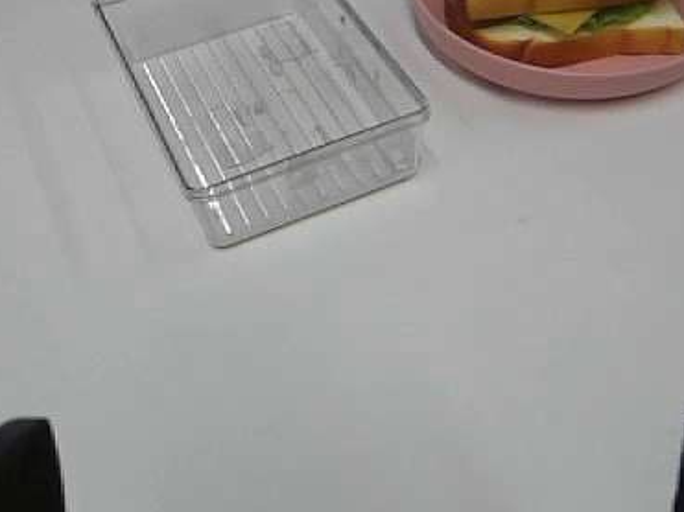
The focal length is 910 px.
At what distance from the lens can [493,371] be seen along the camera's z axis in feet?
1.362

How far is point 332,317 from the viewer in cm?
44.1

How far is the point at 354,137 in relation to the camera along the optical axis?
1.485ft

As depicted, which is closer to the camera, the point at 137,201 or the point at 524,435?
the point at 524,435

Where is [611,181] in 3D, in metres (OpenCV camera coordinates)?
(0.145, -0.040, 0.487)

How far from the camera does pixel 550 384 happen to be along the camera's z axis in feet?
1.341

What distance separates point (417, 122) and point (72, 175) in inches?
7.82

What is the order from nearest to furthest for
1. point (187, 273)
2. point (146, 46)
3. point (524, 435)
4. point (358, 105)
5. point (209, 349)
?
1. point (524, 435)
2. point (209, 349)
3. point (187, 273)
4. point (358, 105)
5. point (146, 46)

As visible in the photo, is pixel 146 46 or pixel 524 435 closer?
pixel 524 435

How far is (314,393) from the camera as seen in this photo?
1.358ft

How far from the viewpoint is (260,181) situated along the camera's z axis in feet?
1.468

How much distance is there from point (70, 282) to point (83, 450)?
0.098m

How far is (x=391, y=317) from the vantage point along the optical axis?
43.8 cm

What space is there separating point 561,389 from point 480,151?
0.518 ft

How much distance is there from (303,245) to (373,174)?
0.178ft

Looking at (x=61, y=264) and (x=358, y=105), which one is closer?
(x=61, y=264)

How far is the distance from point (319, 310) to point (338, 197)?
7.0cm

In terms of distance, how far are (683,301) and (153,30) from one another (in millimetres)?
353

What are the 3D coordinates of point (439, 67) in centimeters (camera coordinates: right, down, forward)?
(6.0, -11.7, 55.8)

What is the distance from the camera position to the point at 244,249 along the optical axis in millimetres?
473

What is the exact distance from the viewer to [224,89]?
558 millimetres

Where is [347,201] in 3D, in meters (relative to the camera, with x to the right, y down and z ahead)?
(0.003, -0.029, 0.490)

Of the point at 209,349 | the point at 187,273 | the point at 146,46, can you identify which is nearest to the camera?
the point at 209,349
